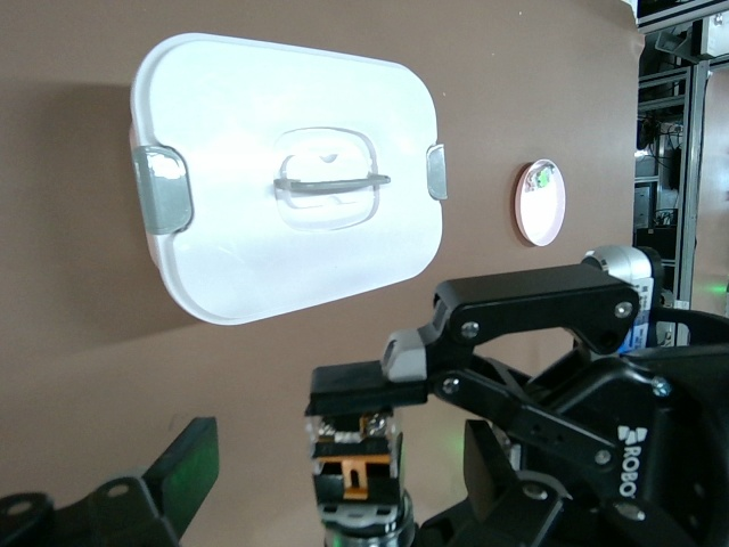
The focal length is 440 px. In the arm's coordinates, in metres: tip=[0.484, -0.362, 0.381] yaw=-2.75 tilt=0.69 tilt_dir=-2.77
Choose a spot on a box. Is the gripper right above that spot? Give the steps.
Box: at (285, 188)
Going straight down, the gripper lands at: (340, 445)
Gap right in the image ≈ 0.111 m, after correcting for the viewing angle (in raw pixels, the point is left of the landing spot)
Gap up in the image ≈ 0.121 m
Image right, in the arm's axes = (cos(yaw), sin(yaw)) = (cos(-2.75), sin(-2.75)) = (-0.924, -0.382)
Image up, in the arm's axes = (-sin(yaw), cos(yaw)) = (0.382, -0.924)
Move = gap right × image right + gap up × image up = 0.111 × (-0.924, -0.382) + 0.121 × (0.382, -0.924) = (-0.056, -0.154) m
Target = tip + move = (0.484, -0.362) + (-0.056, -0.154) = (0.428, -0.516) m
Distance to move = √((-0.056)² + (-0.154)²) = 0.164 m
Lined up (within 0.02 m)? 0.164 ≥ 0.02, so no
